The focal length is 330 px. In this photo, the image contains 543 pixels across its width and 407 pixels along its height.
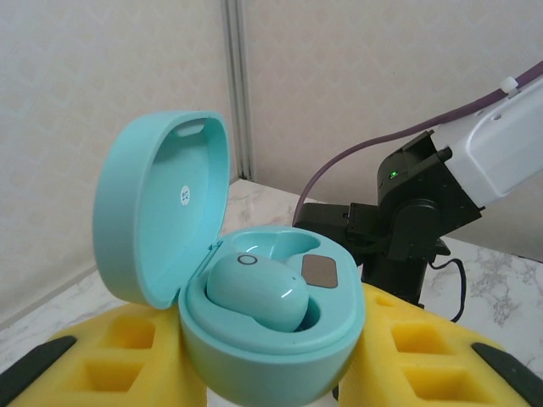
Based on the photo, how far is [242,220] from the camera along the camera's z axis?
0.706 m

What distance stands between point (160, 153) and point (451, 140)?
22.7 centimetres

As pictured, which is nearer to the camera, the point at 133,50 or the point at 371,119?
the point at 133,50

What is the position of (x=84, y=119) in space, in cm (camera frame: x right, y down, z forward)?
(-30.2, -13.5, 53.4)

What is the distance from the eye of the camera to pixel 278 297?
0.203 ft

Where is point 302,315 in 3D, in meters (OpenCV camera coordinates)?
(0.006, 0.022, 0.065)

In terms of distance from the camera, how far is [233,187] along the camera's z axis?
84.0 centimetres

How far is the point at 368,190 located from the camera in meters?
0.758

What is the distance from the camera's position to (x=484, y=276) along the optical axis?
0.536 m

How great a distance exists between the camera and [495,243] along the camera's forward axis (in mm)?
652

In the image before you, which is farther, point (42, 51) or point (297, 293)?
point (42, 51)

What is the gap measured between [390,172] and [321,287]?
0.734 feet

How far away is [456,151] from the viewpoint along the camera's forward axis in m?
0.228

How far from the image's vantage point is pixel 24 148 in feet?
1.554

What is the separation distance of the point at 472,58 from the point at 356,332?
63.6cm

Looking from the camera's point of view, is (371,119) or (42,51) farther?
(371,119)

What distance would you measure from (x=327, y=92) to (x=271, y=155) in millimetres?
231

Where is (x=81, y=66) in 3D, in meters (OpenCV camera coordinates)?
(-0.292, -0.211, 0.507)

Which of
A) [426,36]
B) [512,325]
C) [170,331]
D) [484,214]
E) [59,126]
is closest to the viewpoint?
[170,331]

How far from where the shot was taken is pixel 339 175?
783mm

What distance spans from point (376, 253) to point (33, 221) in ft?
1.686

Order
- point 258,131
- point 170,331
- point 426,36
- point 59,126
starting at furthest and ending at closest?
point 258,131 > point 426,36 > point 59,126 > point 170,331

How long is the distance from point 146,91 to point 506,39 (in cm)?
61.0
